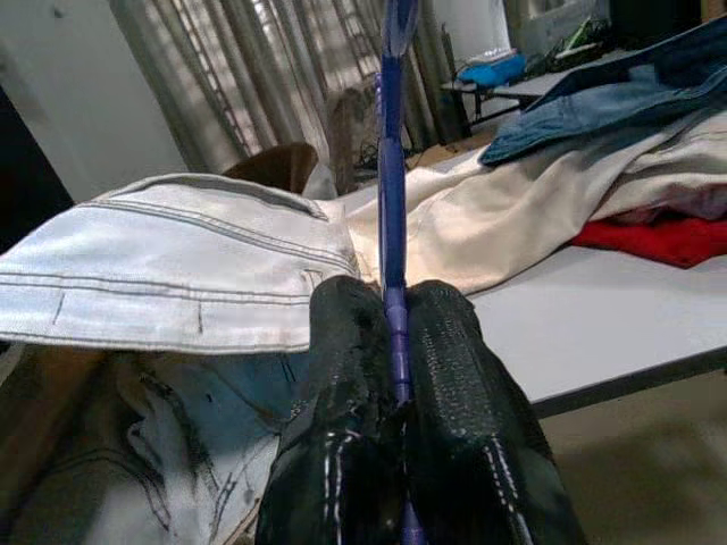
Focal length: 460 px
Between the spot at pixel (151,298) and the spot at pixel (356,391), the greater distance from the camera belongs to the spot at pixel (151,298).
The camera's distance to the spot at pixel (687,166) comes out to 0.341 m.
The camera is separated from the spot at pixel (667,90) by 0.401 m.
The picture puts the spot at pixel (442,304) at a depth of 0.084 m.
